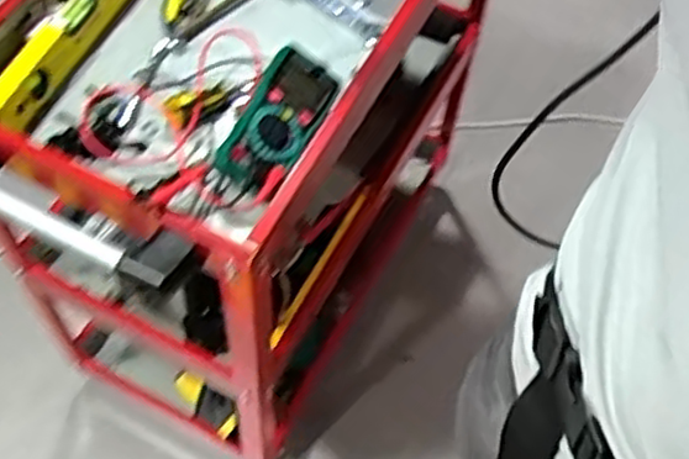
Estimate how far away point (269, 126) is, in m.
0.739
